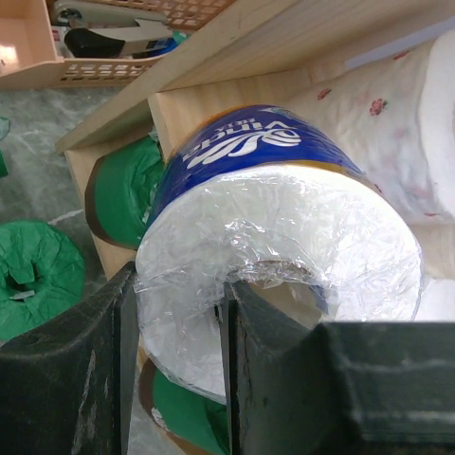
direction to move the white roll at pixel 410,114 to reach the blue-wrapped paper towel roll at pixel 263,204, left or right: left
For the blue-wrapped paper towel roll at pixel 263,204 to get to the green roll at pixel 16,275, it must be dragged across the image to the left.
Pushing the white roll at pixel 410,114 to the blue-wrapped paper towel roll at pixel 263,204 moves it, in depth from the camera, closer
